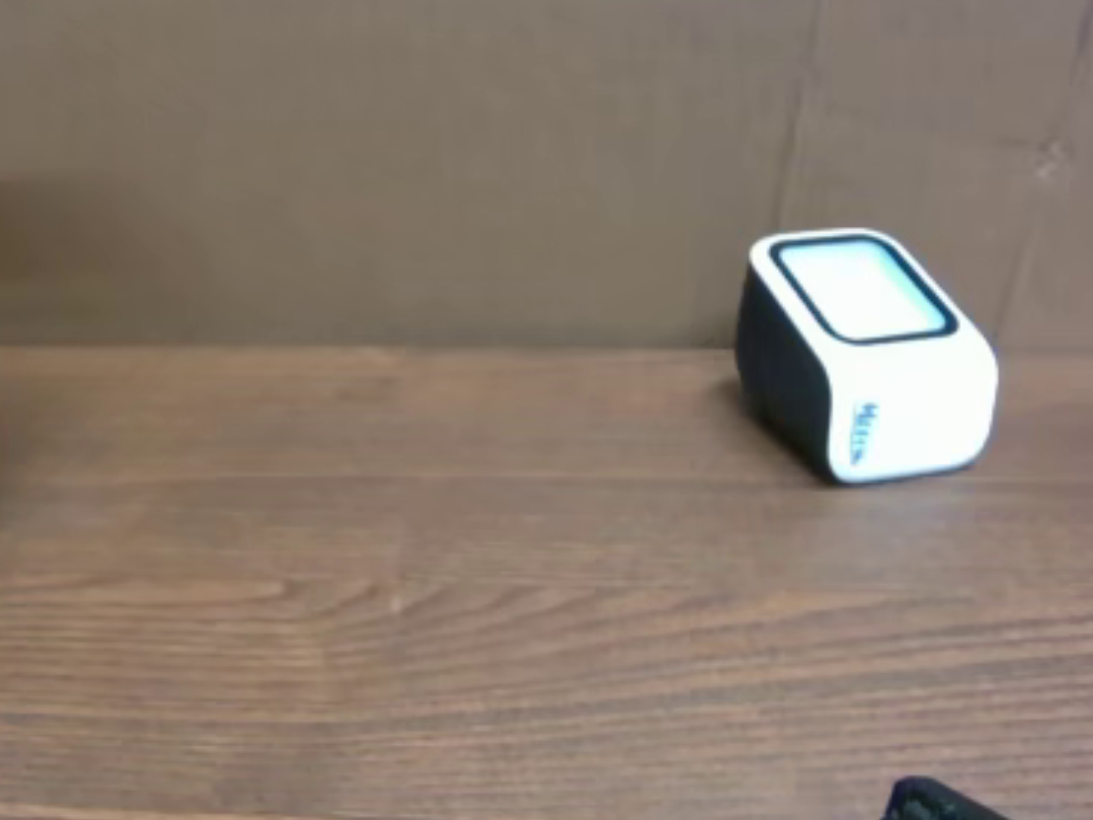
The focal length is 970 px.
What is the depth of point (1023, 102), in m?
0.527
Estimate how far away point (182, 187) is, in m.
0.599
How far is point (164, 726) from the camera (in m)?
0.336
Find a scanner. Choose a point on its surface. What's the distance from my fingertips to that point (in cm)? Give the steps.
Where the fingertips would meet: at (398, 819), depth ≈ 9.5 cm
Scanner: at (869, 356), depth ≈ 44.5 cm
Ahead = object depth - fingertip depth = 44.5 - 9.5 = 35.0 cm
Right of the fingertips ≈ 21.5 cm
Down from the fingertips ≈ -9.1 cm
Distance = sqrt(ahead^2 + right^2 + down^2) = sqrt(35.0^2 + 21.5^2 + (-9.1)^2) = 42.1 cm
